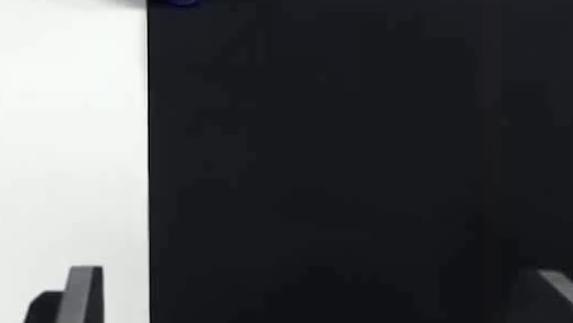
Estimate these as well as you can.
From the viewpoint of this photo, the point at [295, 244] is 45 cm away.
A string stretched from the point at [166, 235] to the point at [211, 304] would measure 5 cm.
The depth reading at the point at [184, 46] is 43 cm.
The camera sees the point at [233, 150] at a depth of 44 cm.
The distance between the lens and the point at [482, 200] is 47 cm.
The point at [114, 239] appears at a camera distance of 43 cm.
